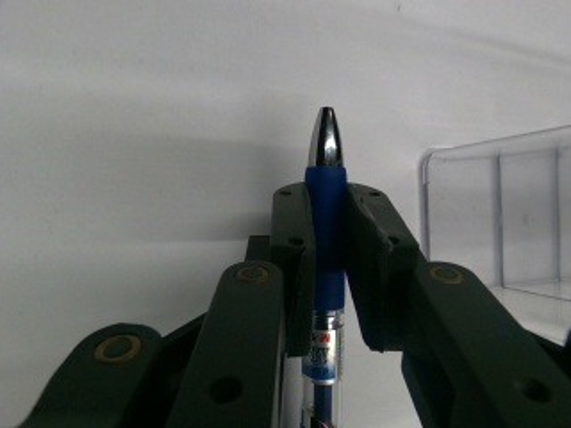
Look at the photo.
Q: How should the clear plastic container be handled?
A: Gently, so it doesn't crack
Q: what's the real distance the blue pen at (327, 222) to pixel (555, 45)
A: 168 millimetres
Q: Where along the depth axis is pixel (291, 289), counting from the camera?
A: 79 millimetres
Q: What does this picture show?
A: A dark gripper holds a blue pen with a silver tip over a white surface, with a clear plastic container to the right.
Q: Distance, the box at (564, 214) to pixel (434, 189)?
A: 90 millimetres
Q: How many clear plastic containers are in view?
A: One
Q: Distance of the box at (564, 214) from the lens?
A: 187 millimetres
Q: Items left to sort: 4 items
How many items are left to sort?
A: 4 items
